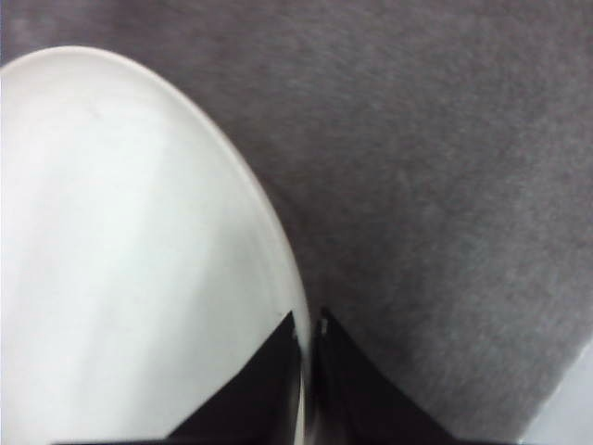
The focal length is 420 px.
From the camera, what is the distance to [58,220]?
0.596 ft

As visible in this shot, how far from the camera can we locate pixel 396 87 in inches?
5.24

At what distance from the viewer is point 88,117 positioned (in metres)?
0.166

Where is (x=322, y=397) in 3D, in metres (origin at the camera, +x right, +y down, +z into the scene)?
(0.003, 0.041, 0.097)

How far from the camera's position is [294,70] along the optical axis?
14.4 cm

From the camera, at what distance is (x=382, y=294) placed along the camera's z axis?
13.8cm

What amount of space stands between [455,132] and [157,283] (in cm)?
11.7

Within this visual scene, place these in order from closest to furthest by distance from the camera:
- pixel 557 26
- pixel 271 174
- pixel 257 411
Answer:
pixel 257 411 < pixel 557 26 < pixel 271 174

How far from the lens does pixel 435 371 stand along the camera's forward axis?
0.133 metres

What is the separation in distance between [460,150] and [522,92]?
2.2 centimetres

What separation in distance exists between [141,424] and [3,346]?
0.090 metres

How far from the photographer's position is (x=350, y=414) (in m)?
0.074

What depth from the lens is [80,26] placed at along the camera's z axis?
0.183 meters

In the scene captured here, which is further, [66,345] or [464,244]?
[66,345]

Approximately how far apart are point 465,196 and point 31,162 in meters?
0.177

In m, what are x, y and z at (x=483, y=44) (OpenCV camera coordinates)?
(0.051, -0.052, 0.123)

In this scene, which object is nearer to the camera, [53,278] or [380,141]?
[380,141]

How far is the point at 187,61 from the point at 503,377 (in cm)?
15.3

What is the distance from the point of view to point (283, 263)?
0.133 metres

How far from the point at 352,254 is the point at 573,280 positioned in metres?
0.063

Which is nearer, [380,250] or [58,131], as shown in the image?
[380,250]

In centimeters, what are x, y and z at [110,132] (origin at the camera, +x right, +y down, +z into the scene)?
(-7.6, -3.4, 16.2)

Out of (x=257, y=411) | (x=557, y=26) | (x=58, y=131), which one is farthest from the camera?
(x=58, y=131)
